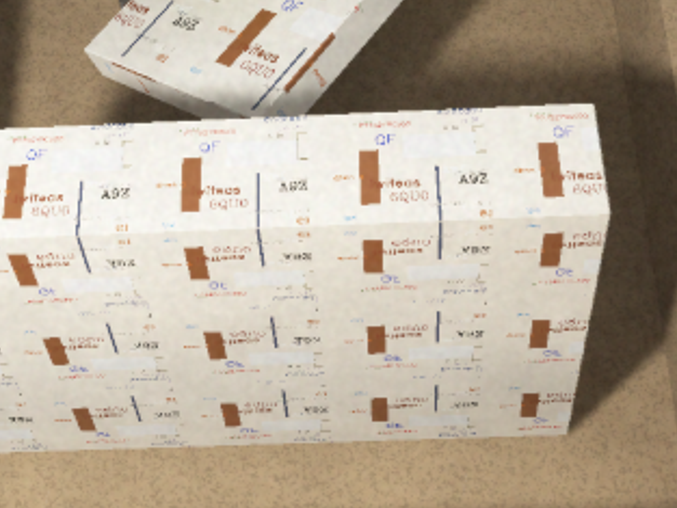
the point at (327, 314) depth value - 670 mm
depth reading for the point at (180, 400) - 740 mm
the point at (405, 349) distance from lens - 699 mm
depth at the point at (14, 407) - 743 mm
